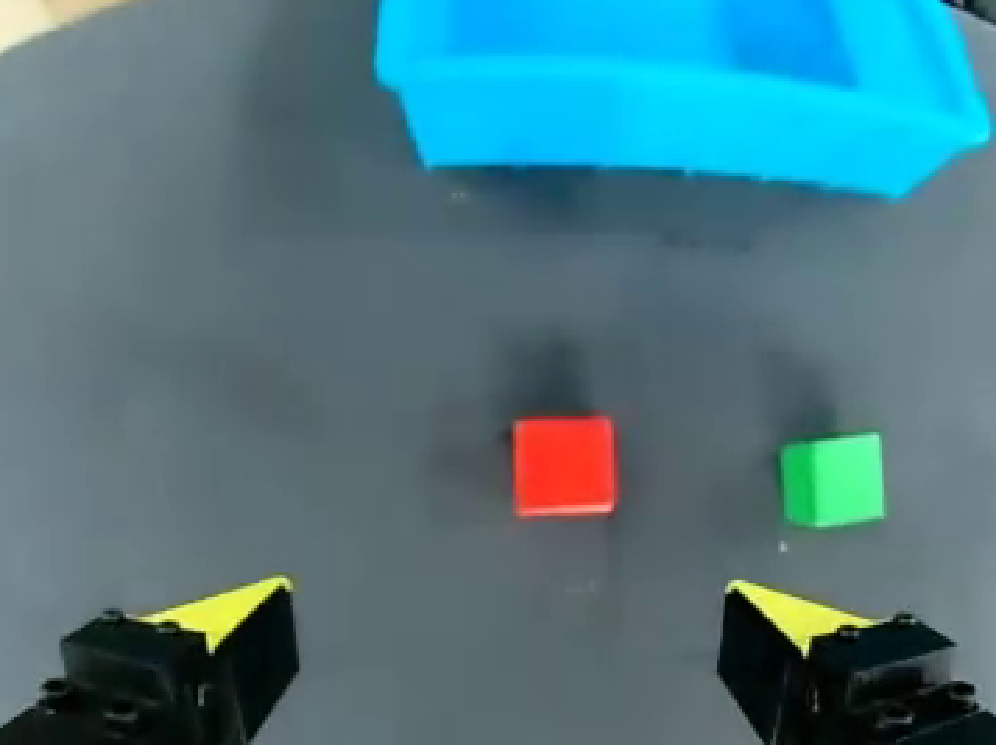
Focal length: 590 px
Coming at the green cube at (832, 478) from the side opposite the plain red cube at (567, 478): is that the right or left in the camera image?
right
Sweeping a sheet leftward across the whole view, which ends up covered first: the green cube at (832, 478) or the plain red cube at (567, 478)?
the green cube
